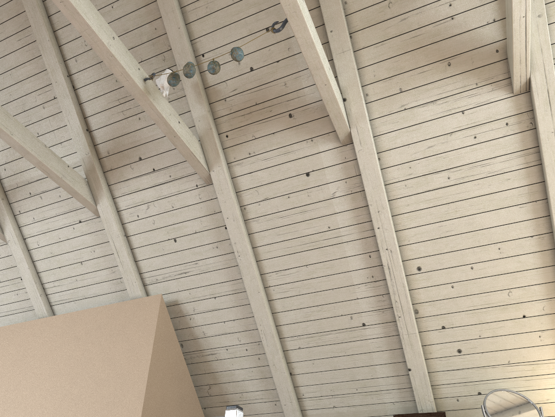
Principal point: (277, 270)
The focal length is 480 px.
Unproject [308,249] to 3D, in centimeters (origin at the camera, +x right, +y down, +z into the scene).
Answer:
(13, -9, 198)

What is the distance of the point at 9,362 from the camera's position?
2.40 metres

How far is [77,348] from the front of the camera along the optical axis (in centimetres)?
225

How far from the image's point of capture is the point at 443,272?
1848 millimetres

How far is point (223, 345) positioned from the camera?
2249 mm

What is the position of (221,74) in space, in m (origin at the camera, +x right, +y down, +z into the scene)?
(-0.22, -0.77, 1.88)

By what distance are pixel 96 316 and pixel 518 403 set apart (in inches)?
73.2

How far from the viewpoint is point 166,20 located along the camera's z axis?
1846 mm

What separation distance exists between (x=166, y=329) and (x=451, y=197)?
4.38ft

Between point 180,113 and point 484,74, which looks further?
point 180,113

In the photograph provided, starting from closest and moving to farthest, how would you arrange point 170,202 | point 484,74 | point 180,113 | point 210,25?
point 484,74, point 210,25, point 180,113, point 170,202

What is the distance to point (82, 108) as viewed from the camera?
2.11 meters

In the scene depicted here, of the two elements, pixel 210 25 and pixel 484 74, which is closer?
pixel 484 74

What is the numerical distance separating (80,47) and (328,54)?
1.08 m

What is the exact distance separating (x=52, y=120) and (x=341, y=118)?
4.42 feet

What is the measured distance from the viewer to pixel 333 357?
6.88 feet

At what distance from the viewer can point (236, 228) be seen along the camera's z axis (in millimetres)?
2012

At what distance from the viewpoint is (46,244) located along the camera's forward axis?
2392mm

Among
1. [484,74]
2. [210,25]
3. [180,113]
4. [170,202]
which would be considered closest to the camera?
[484,74]

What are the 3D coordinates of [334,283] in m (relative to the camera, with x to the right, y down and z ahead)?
(0.24, 0.05, 1.99)

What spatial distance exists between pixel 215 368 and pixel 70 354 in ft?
2.25

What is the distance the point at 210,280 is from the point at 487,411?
1244 millimetres
